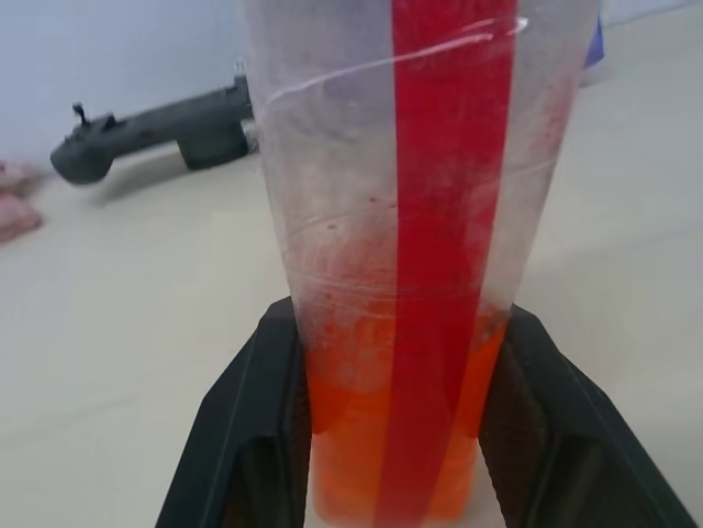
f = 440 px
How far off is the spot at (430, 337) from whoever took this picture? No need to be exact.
Estimated at 6 cm.
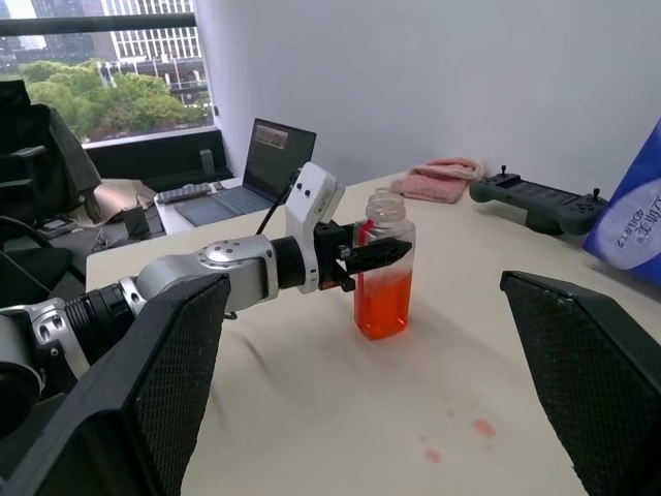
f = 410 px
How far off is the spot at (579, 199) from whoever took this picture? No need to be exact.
Estimated at 62 cm.
